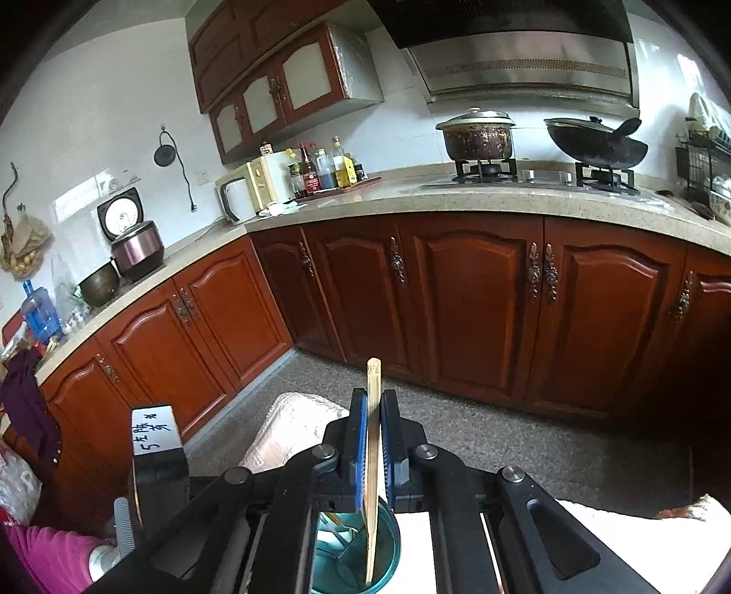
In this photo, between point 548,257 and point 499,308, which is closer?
point 548,257

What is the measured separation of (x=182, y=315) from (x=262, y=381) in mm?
580

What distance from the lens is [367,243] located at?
860 millimetres

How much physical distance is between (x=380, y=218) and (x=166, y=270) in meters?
0.862

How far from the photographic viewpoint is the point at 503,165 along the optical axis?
2.392ft

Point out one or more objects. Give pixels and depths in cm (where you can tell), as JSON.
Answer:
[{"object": "cup", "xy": [389, 558], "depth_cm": 18.7}, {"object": "pink sleeve", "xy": [46, 558]}]

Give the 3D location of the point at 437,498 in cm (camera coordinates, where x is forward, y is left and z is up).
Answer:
(6.3, -1.8, -4.7)

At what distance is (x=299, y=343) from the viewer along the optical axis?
1505 mm

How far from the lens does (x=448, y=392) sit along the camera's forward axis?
105.4 centimetres

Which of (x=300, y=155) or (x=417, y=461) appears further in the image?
(x=300, y=155)

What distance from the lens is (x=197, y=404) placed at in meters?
1.097

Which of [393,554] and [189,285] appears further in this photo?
[189,285]

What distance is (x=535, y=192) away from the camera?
0.497 meters

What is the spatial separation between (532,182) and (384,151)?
835 millimetres

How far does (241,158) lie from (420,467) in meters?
1.965

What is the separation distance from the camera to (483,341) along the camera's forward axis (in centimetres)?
82.1

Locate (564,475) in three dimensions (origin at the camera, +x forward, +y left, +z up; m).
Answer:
(0.669, -0.648, -0.510)

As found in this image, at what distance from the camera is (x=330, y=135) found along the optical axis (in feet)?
4.138
